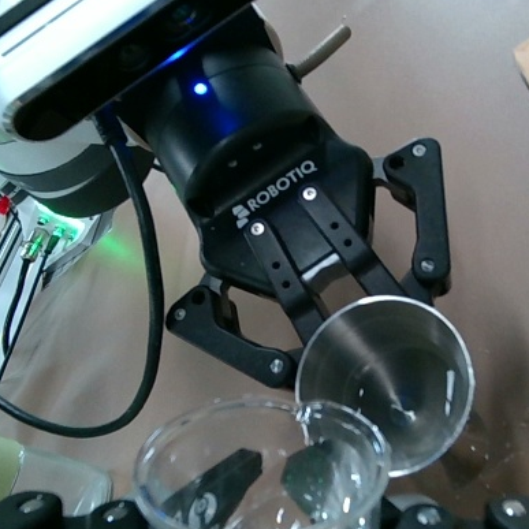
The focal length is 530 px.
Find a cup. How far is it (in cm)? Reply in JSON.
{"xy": [259, 490], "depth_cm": 13.8}
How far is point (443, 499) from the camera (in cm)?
25.6
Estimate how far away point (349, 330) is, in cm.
19.1
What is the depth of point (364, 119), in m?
0.489
